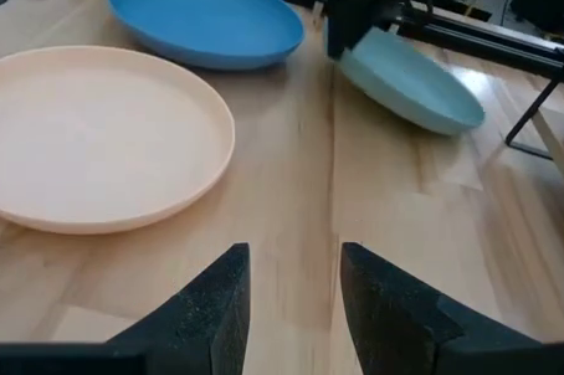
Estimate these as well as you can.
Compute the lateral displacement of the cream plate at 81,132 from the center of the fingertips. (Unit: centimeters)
Left: 13.4 cm.
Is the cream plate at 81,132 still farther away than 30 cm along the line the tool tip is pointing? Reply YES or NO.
NO.
